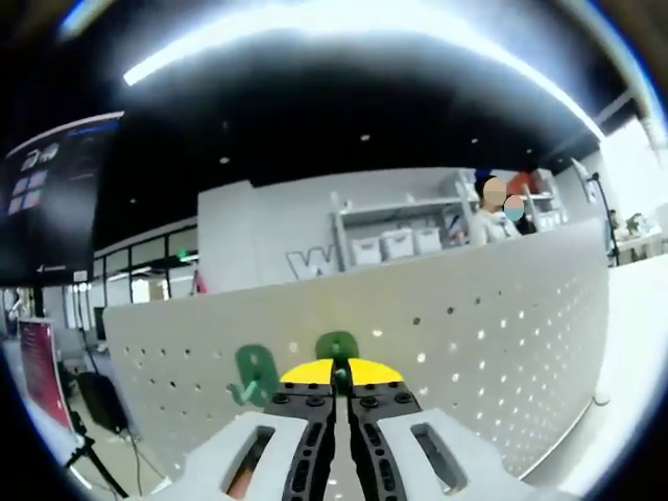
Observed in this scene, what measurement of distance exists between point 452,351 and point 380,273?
0.246ft

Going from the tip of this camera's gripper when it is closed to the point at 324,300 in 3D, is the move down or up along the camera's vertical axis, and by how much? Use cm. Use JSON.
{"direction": "up", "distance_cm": 2.5}

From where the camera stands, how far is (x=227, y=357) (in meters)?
0.12

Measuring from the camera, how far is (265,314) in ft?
0.40

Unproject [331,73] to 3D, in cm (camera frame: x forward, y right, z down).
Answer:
(145.4, -5.0, -158.6)

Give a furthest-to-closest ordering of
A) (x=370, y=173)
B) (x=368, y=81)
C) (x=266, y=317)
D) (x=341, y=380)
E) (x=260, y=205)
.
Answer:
(x=370, y=173) > (x=260, y=205) > (x=368, y=81) > (x=266, y=317) > (x=341, y=380)

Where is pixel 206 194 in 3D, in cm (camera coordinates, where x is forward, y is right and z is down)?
(252.5, -175.4, -81.8)

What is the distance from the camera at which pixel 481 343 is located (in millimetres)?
127

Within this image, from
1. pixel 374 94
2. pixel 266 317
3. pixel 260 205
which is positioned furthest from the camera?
pixel 260 205

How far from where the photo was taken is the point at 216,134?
70.35 inches

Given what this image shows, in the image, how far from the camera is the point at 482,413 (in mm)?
119

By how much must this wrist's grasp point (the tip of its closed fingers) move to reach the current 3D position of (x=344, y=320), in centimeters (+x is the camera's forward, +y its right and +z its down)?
(0.1, 0.7, -1.3)

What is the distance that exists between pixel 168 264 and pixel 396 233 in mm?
3555

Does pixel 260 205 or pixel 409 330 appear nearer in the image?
pixel 409 330

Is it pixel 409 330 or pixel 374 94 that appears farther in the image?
pixel 374 94

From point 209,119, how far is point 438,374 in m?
2.40

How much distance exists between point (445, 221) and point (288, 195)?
2.14 metres

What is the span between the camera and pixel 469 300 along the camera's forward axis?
0.431ft

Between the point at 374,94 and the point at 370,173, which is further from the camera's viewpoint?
the point at 370,173

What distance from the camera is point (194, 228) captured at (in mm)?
3090

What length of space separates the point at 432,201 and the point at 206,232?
8.943 feet

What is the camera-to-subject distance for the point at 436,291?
0.13 meters

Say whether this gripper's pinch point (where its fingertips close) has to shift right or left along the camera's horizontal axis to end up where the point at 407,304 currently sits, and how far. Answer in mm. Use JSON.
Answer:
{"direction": "right", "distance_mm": 45}

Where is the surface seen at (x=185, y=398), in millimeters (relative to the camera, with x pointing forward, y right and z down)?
(109, -112, 105)

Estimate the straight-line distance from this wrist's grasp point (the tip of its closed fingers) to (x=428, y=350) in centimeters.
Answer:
6.2

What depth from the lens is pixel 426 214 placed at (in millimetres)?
2681

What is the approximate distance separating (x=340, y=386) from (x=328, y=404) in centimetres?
4.2
